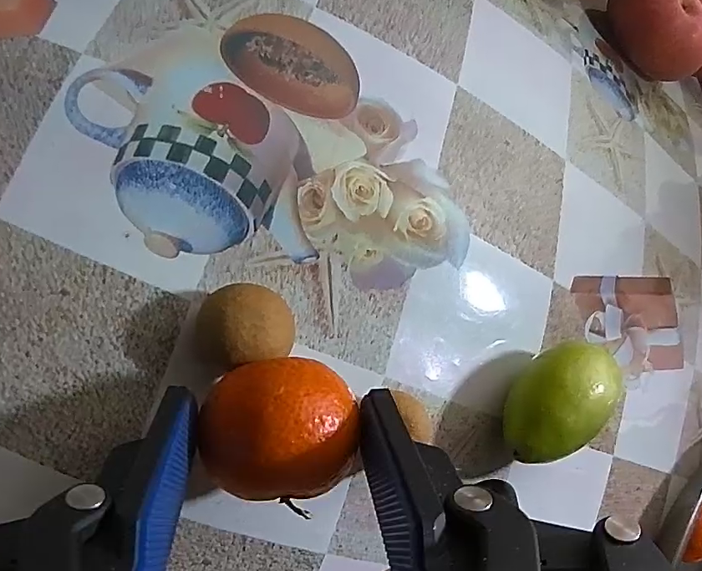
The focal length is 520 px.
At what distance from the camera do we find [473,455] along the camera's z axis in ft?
0.59

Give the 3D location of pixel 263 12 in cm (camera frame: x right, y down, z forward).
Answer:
(-3.0, -10.3, 17.2)

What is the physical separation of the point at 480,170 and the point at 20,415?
187 millimetres

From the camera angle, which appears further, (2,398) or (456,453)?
(456,453)

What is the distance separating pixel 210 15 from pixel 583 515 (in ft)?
0.85

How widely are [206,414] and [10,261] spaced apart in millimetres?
76

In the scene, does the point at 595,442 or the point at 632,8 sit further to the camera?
the point at 632,8

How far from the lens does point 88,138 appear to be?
0.456 ft

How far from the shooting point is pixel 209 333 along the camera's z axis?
0.434 ft

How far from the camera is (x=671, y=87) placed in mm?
308

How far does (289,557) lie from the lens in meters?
0.15

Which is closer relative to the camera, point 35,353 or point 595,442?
point 35,353

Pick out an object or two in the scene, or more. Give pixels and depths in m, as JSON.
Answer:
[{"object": "brown round longan", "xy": [245, 325], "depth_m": 0.130}, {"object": "small orange tangerine", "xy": [278, 425], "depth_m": 0.106}]

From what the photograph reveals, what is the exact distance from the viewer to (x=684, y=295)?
25.7cm

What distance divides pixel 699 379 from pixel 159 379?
29.3 cm

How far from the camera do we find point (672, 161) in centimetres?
27.8

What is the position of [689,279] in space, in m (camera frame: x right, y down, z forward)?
(0.207, -0.001, 0.263)

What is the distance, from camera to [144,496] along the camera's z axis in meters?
0.07
